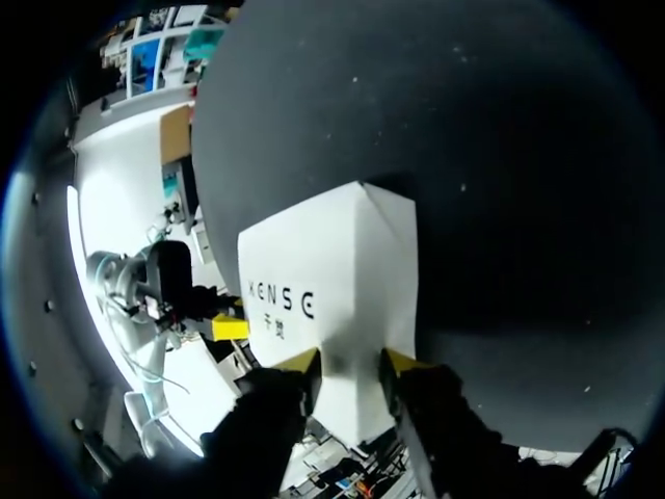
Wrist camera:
- From where this photo was taken, how far away is the point at (241, 349)? No need to be exact.
- 149 cm
- what is distance between the point at (467, 127) and the point at (241, 349)
No need to be exact.
- 182 cm
- In this picture, how far from the camera is the point at (490, 356)? No need to be exact.
- 11 cm
- delta depth the point at (220, 338) vs the point at (293, 327)? No need to be exact.
- 7 cm
- Which is the more distant of the point at (414, 298) and the point at (222, 149)?
- the point at (222, 149)
- Please report the distance between the lens and the point at (467, 127). No need to be exact.
- 8 cm
